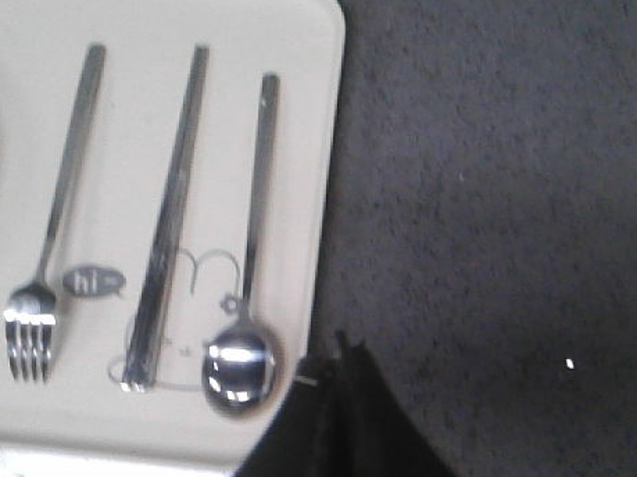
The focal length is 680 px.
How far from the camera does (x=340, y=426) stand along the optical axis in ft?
0.297

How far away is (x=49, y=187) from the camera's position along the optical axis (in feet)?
1.185

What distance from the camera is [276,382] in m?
0.333

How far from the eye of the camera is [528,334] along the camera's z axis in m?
0.334

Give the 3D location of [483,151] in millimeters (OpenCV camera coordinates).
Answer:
(86, -45, 354)

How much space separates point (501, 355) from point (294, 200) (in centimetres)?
12.8

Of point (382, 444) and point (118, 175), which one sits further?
point (118, 175)

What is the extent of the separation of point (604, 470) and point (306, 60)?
0.251 m

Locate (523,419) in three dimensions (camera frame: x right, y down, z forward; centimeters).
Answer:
(9.7, 8.6, 32.6)

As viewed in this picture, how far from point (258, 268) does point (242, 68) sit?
0.110 metres

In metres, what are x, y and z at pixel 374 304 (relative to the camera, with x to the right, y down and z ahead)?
(0.028, 0.033, 0.341)

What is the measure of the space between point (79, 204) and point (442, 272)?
0.624ft

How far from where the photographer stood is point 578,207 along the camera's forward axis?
34.5 cm

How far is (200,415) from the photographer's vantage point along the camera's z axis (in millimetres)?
334

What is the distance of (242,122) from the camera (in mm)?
363

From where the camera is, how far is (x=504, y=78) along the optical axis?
14.23 inches

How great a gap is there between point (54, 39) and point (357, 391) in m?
0.343

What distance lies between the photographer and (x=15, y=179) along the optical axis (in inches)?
14.31

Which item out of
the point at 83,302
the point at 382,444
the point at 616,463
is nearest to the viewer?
the point at 382,444

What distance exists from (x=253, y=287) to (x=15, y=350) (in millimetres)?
117

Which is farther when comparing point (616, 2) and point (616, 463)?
point (616, 2)

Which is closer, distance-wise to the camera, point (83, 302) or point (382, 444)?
point (382, 444)

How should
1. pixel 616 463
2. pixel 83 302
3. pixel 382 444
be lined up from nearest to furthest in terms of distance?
pixel 382 444 < pixel 616 463 < pixel 83 302
